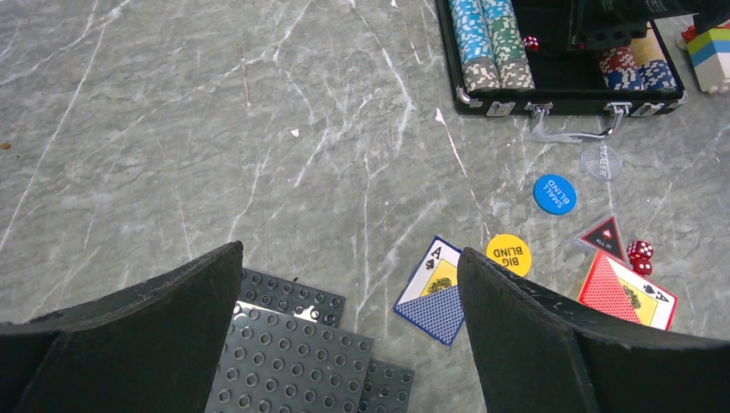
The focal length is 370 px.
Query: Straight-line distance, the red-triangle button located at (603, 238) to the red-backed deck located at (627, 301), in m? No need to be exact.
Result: 0.07 m.
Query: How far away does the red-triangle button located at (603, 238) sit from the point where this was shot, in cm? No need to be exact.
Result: 41 cm.
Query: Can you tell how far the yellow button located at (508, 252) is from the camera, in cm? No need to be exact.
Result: 40 cm.
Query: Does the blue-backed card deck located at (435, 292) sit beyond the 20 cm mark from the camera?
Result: Yes.
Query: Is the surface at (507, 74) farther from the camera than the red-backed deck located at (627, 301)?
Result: Yes.
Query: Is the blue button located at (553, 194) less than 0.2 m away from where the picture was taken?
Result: No.
